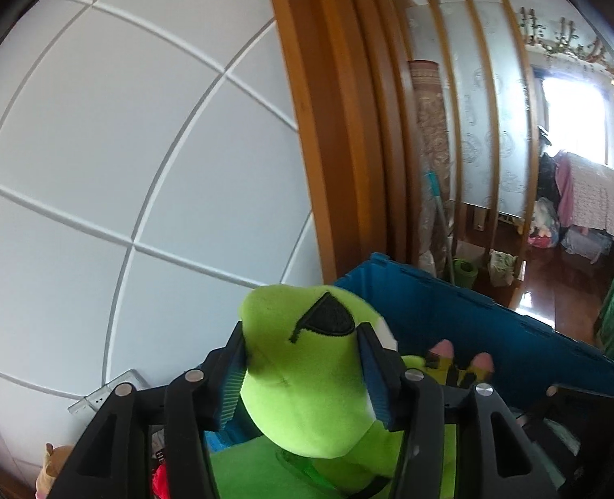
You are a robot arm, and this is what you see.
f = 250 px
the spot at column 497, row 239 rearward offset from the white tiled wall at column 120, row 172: 832 millimetres
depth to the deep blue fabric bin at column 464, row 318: 330 millimetres
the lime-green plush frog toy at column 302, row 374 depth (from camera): 92 millimetres
